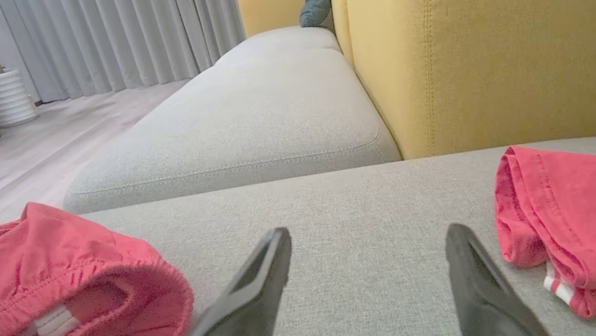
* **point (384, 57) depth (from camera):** 28.1 in
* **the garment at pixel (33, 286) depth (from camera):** 8.2 in
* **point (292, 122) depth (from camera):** 27.4 in
